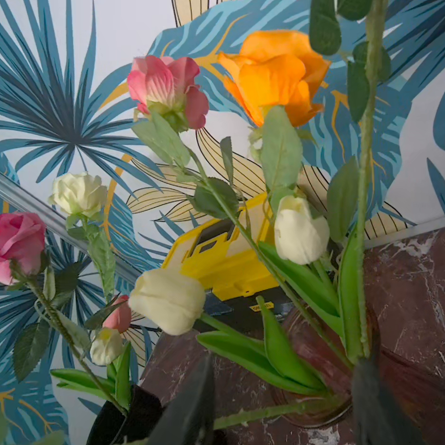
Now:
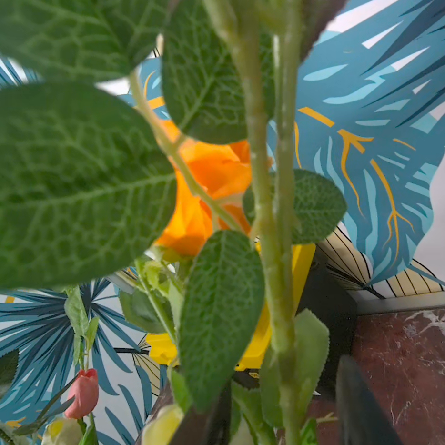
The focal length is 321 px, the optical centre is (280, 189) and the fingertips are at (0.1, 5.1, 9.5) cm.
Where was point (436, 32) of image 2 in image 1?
[408, 11]
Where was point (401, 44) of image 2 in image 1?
[384, 19]
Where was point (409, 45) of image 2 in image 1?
[389, 20]
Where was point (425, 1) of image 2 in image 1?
out of view
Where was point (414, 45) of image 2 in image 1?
[393, 21]
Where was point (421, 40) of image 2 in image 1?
[397, 17]
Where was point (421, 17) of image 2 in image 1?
[398, 0]
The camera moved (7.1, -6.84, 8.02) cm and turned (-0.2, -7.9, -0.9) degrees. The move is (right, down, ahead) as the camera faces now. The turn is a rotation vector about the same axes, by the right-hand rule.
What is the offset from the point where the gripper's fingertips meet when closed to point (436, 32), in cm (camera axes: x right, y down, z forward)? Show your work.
Same point in image 1: (408, 11)
Lens distortion: small, but non-square pixels can throw off triangulation
Depth ≈ 26.1 cm
Right of the camera ≈ 12.6 cm
Down from the camera ≈ -11.9 cm
From the fingertips = (right, down, depth) − fingertips = (12.6, -11.9, 26.1) − (0.1, 5.1, 9.5) = (12.5, -17.0, 16.6) cm
Is that point where the fingertips would close? no
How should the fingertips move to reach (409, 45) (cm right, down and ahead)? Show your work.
Same point in image 1: (389, 20)
Lens distortion: small
Without the rotation = (389, 20) rotated by (0.2, 7.9, 0.9) degrees = (444, 11)
Shift in x = 444 − 409 = 35 px
Pixels from centre = 444 − 280 = 164 px
Depth = (focal length × move right − pixels from centre × move ahead) ÷ shift = (321 × 7.1 − 164 × 8.02) ÷ 35 = (2279.1 − 1315.28) ÷ 35 = 963.82 ÷ 35 = 27.5 cm
Right of the camera ≈ 11.0 cm
Down from the camera ≈ -11.5 cm
From the fingertips = (right, down, depth) − fingertips = (11.0, -11.5, 27.5) − (0.1, 5.1, 9.5) = (10.9, -16.6, 18.0) cm
Is that point where the fingertips would close? no
